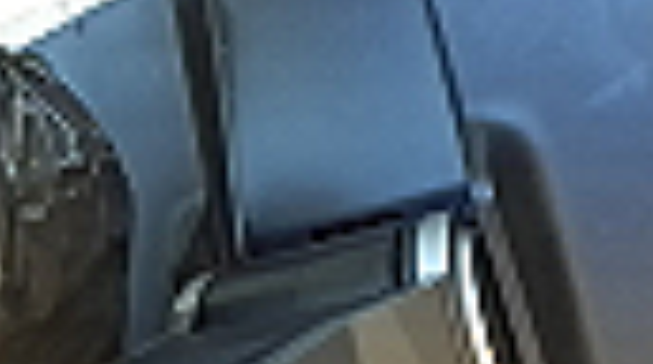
| the surface at x=216, y=261 depth value (cm) | 51.5 |
| more distant: the surface at x=292, y=87 or the surface at x=41, y=307 | surface at x=292, y=87 |
| which nearer the surface at x=64, y=269 or the surface at x=269, y=87 | surface at x=64, y=269 |
| depth reading for the surface at x=565, y=18 (cm) | 41.0 |
| the surface at x=649, y=3 camera range (cm) | 39.2 |
